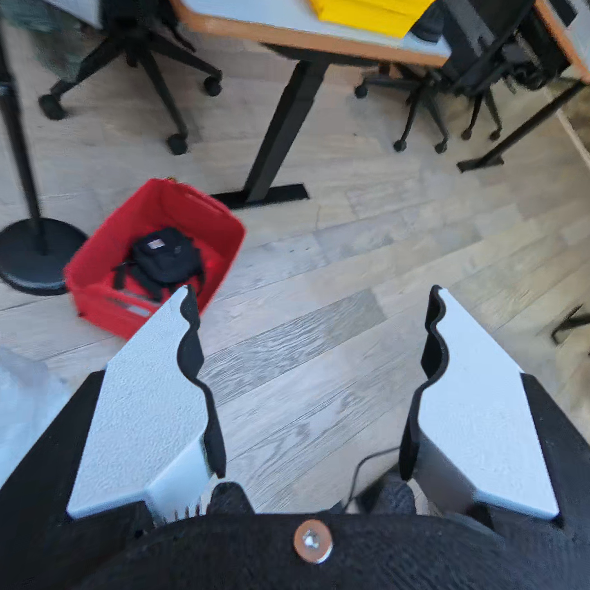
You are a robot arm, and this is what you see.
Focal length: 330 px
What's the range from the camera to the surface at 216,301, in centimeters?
119.0
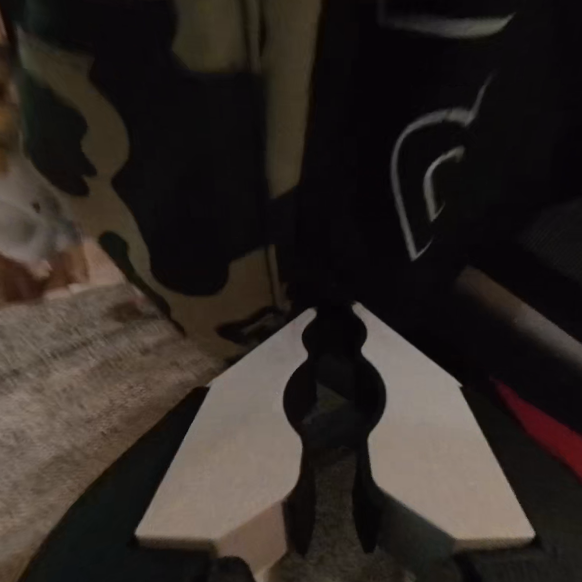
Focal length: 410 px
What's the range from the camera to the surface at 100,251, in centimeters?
101.9
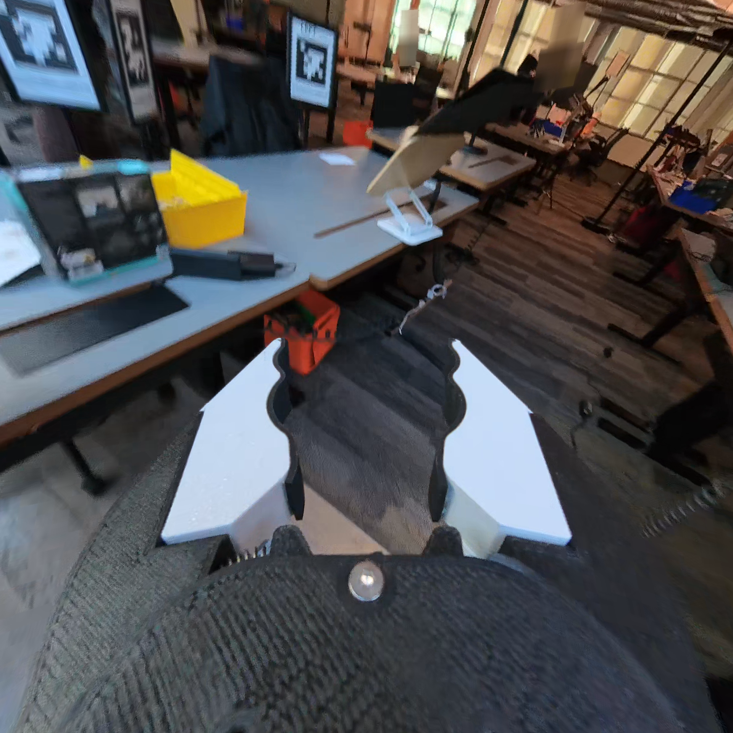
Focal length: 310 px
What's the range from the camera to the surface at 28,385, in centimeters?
41.8
